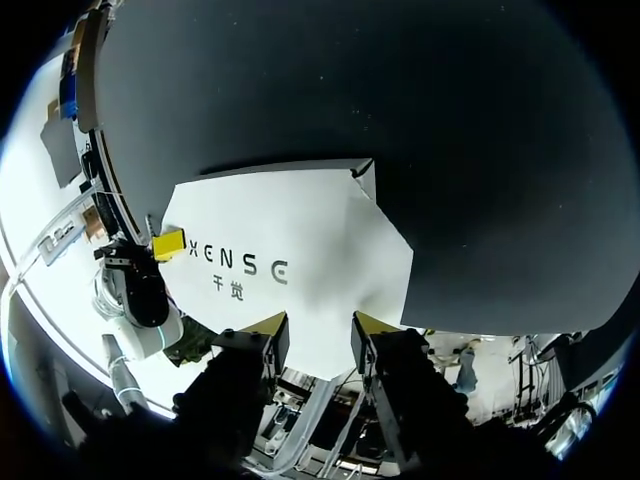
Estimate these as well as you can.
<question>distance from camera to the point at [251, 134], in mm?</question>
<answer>approx. 154 millimetres</answer>
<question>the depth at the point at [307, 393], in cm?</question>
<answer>approx. 98 centimetres</answer>
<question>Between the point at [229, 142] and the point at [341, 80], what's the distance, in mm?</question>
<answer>approx. 117 millimetres</answer>
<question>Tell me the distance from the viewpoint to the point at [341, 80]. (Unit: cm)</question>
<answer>approx. 11 centimetres</answer>
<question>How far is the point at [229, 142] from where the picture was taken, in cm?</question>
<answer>approx. 17 centimetres</answer>
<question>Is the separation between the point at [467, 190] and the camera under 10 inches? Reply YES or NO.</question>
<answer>YES</answer>
